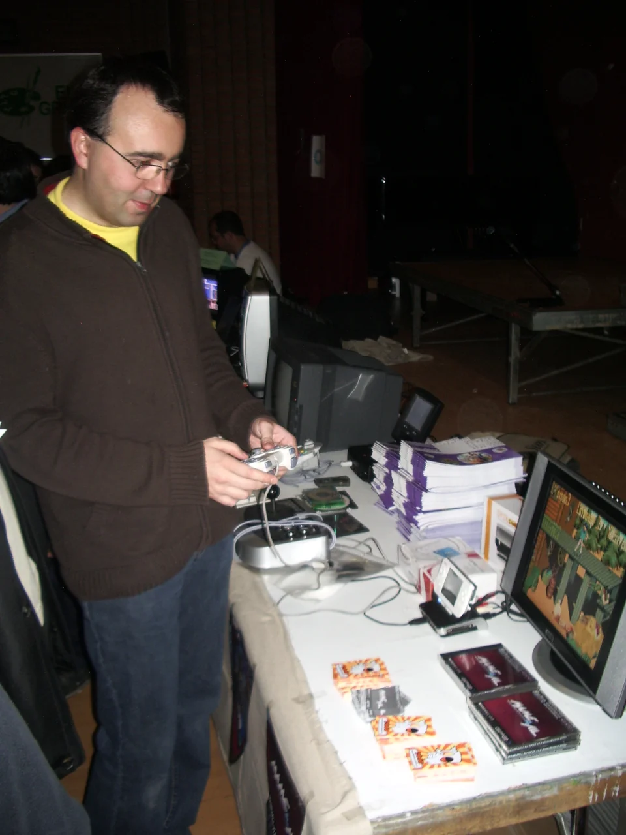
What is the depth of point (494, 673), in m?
1.51
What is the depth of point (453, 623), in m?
1.70
